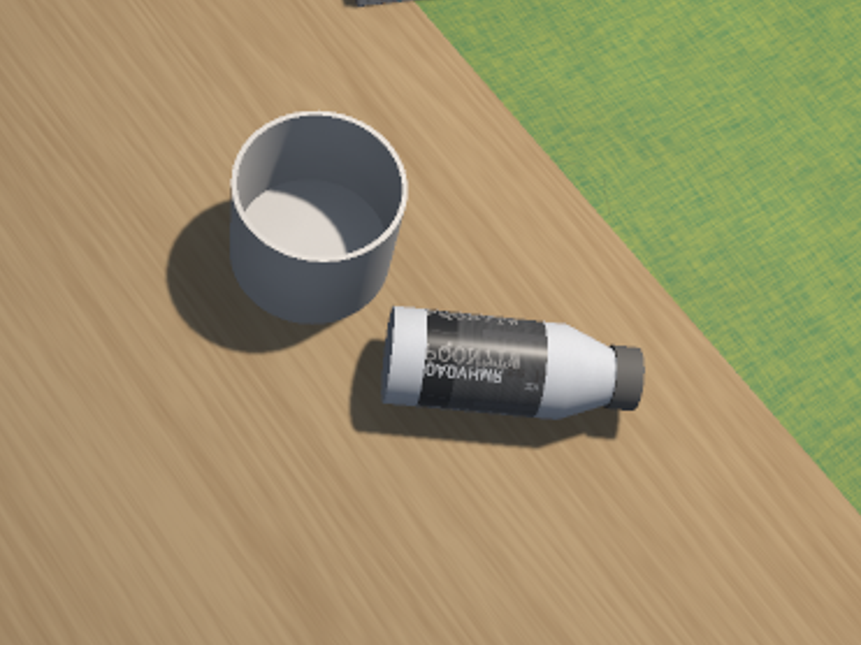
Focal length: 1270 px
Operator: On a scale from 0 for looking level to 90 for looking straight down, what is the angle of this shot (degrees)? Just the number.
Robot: 64
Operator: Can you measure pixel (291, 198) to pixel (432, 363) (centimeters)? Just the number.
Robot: 12.3
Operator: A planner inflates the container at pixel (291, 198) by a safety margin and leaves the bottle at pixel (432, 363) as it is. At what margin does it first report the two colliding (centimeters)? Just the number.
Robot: 1.5
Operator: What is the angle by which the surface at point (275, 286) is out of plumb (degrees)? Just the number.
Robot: 0
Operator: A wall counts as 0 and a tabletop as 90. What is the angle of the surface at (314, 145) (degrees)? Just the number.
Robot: 0
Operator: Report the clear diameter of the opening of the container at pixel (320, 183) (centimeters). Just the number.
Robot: 7.4
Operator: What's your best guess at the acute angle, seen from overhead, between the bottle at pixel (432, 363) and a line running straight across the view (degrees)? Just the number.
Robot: 3
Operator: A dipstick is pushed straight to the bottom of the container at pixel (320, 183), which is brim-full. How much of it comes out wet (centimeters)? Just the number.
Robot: 5.8
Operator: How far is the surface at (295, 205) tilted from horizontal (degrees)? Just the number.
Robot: 0
